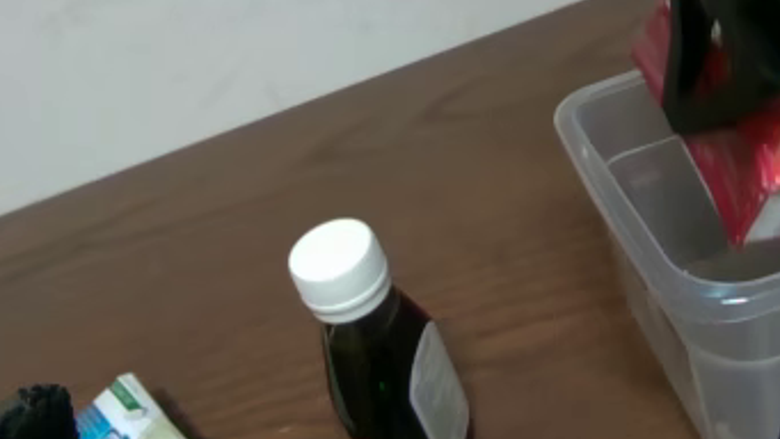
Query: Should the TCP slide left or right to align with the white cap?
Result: left
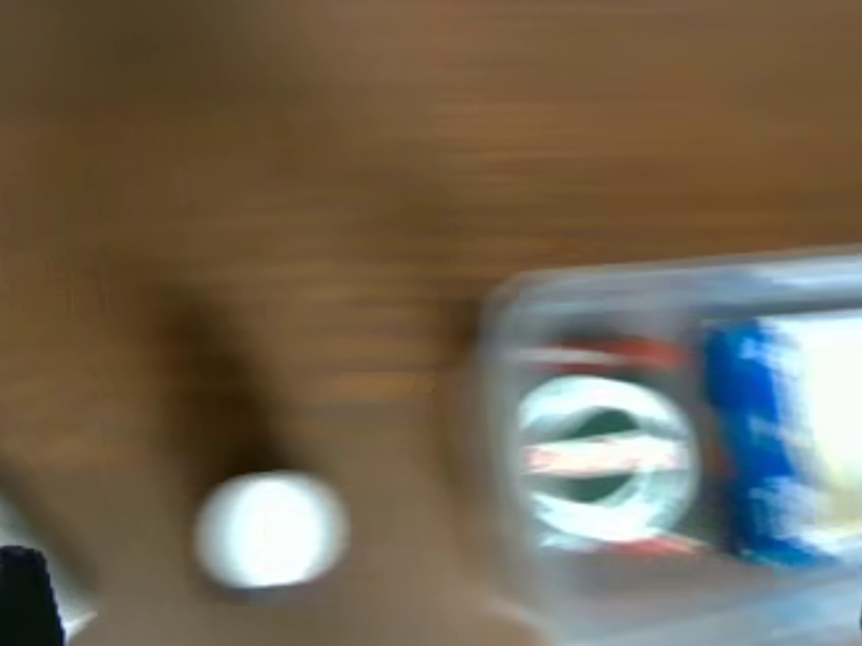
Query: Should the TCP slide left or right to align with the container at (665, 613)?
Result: right
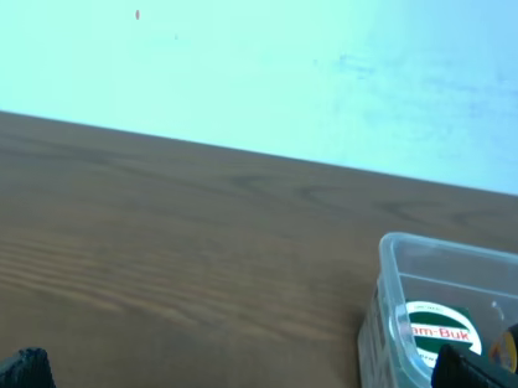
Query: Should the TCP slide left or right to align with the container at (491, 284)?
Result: right
